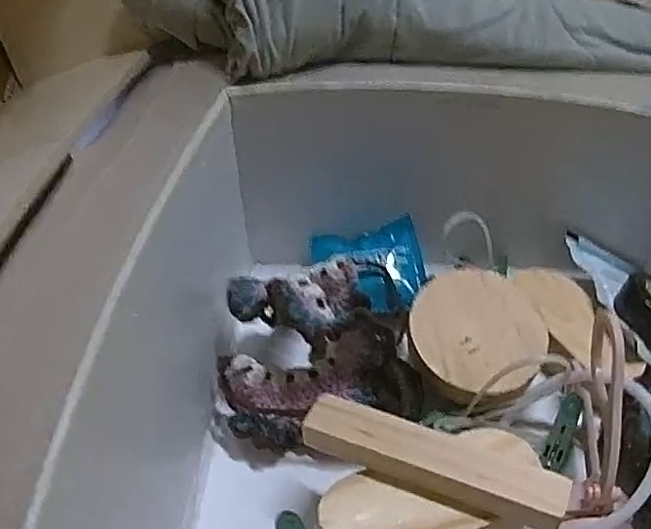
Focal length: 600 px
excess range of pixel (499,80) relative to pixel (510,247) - 31 cm
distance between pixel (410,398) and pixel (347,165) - 14 cm
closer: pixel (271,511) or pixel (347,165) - pixel (271,511)
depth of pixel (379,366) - 25 cm
